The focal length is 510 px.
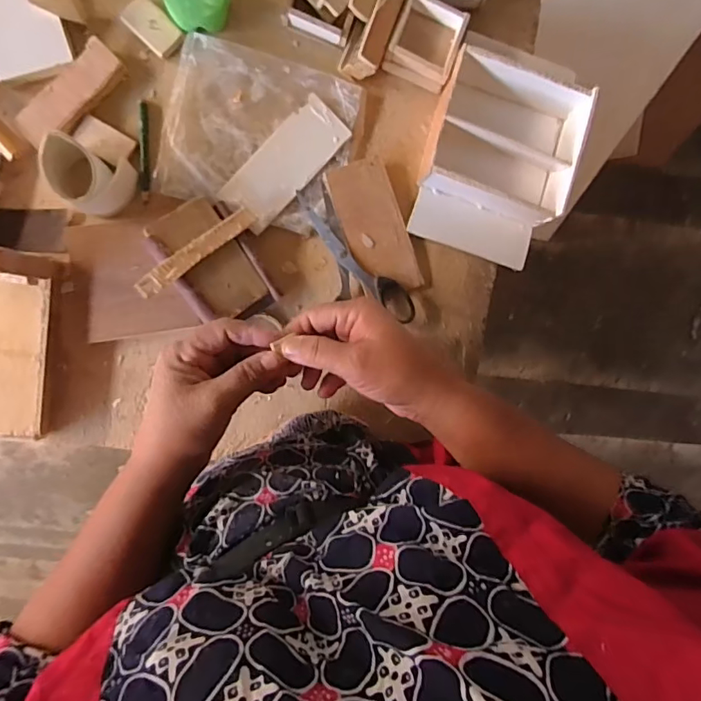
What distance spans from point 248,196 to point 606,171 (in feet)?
4.260

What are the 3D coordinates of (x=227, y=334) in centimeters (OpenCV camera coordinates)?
(-8.7, -1.2, 36.2)

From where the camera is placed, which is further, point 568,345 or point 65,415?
point 568,345

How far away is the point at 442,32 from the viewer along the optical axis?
1.533 ft

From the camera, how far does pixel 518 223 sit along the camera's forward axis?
0.494m

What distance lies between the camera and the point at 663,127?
134.8 cm

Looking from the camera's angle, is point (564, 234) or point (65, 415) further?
point (564, 234)

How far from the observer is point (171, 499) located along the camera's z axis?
36.0 centimetres

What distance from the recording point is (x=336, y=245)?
0.471 m

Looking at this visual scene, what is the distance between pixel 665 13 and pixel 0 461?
171.9cm

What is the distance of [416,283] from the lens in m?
0.487

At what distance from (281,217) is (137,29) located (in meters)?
0.205

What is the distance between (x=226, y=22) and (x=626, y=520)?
521 mm

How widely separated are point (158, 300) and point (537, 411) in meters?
1.176

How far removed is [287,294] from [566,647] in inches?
13.68

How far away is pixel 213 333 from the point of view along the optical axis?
36.0cm

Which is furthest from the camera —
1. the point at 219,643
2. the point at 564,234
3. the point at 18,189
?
the point at 564,234

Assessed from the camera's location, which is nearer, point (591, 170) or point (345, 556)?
point (345, 556)

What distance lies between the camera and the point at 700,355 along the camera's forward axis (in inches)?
60.37

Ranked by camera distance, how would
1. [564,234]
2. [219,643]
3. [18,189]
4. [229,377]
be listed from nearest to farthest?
1. [219,643]
2. [229,377]
3. [18,189]
4. [564,234]

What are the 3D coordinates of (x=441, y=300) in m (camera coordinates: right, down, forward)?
(0.089, -0.049, 0.499)

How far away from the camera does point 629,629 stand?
22.0cm

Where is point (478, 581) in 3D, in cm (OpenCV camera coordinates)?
(6.2, 11.1, 24.7)
